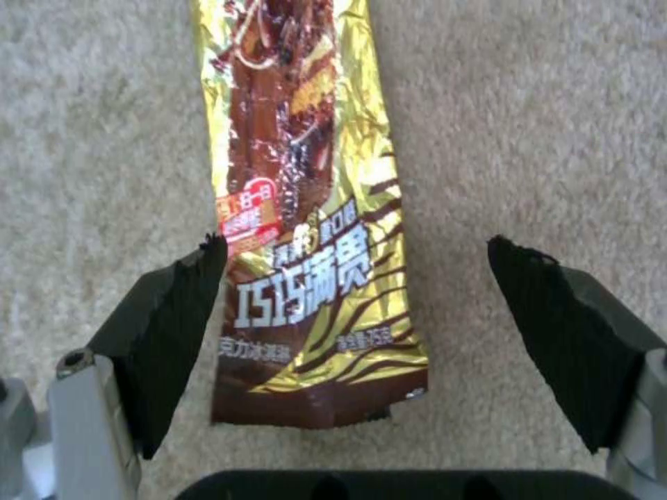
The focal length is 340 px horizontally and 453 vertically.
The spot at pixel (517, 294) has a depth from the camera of 110 millimeters.
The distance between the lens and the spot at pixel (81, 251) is 153 millimeters.
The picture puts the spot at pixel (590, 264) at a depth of 134 millimeters.
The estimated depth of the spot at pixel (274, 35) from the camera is 137 millimeters.
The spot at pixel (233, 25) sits 140 millimeters from the camera.
